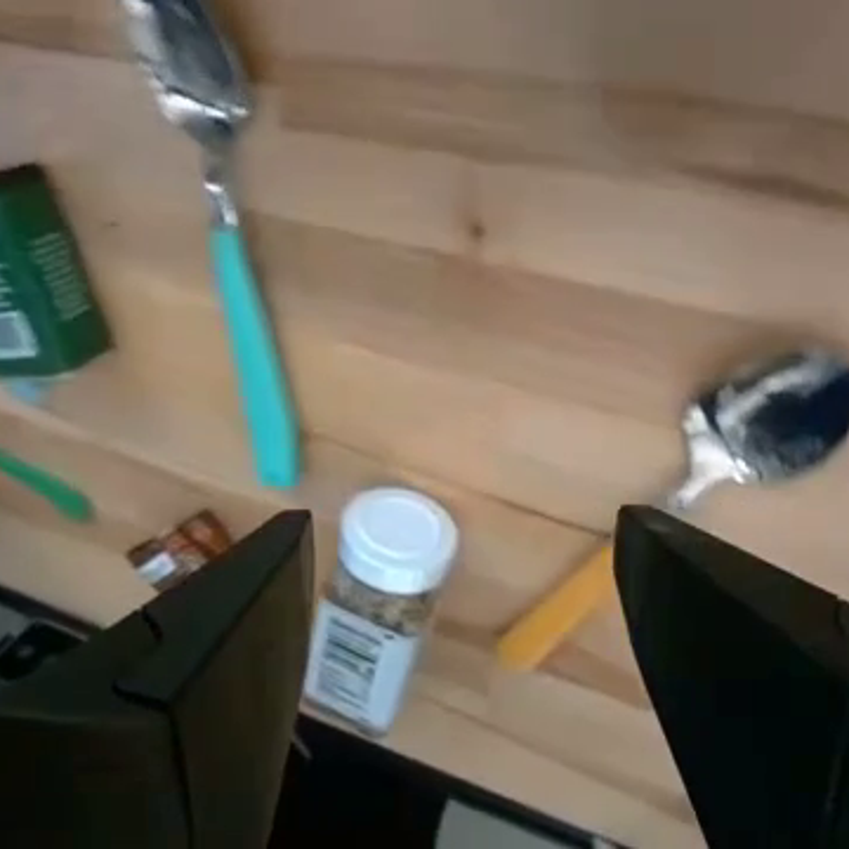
### Which vertical adjustment, up or down in the camera picture, aims the jaws straight at the wooden handle near x=567, y=604?
A: down
B: up
A: down

### The wooden handle near x=567, y=604: left or right of the hand?
A: left
B: right
B: right

### How far in front of the tool tip does the wooden handle near x=567, y=604 sit along the gripper's pointing direction, ignoring sideways offset?
A: 0.317 m
B: 0.167 m
B: 0.167 m

